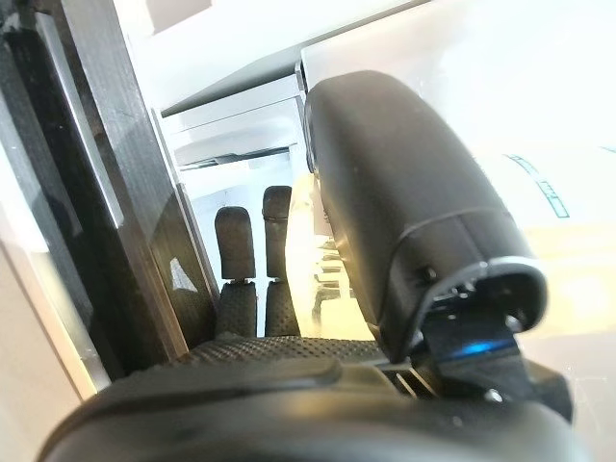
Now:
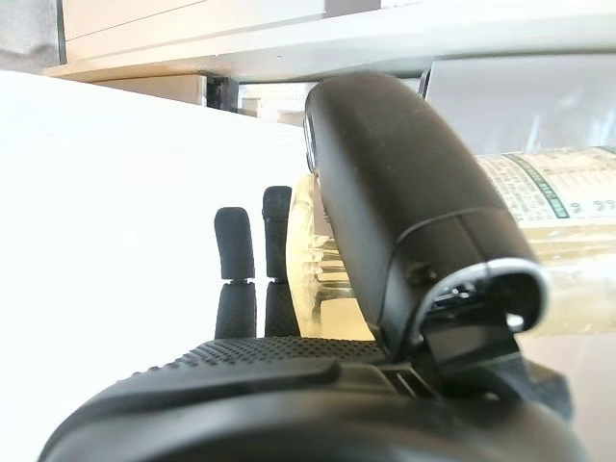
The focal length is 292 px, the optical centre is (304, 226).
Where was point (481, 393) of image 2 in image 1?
on the gripper
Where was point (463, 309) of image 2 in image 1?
on the gripper
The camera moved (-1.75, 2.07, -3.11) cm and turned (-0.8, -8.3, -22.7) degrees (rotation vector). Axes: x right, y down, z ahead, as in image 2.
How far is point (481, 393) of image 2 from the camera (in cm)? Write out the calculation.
Match in image 1: it moves with the camera, so can't triangulate
Depth by eye ≈ 4.6 cm
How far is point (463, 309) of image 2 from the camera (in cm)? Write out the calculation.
Match in image 1: it moves with the camera, so can't triangulate
Depth by eye ≈ 5.1 cm
